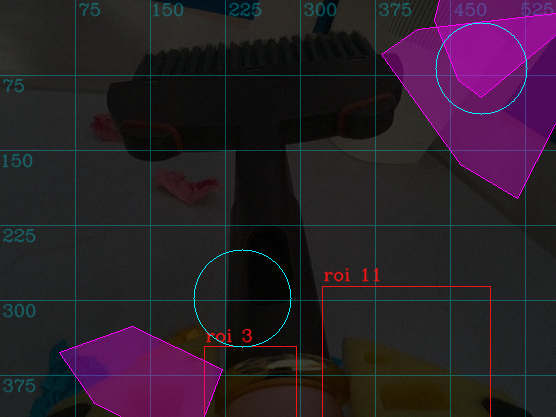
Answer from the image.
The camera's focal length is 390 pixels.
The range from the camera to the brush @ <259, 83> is 188 mm.
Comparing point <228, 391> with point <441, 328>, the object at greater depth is point <441, 328>.
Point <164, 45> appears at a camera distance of 596 mm.
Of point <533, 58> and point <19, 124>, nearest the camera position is point <19, 124>.
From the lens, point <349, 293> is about 407 mm away.
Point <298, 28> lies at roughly 690 mm from the camera.
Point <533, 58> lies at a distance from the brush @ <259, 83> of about 691 mm.
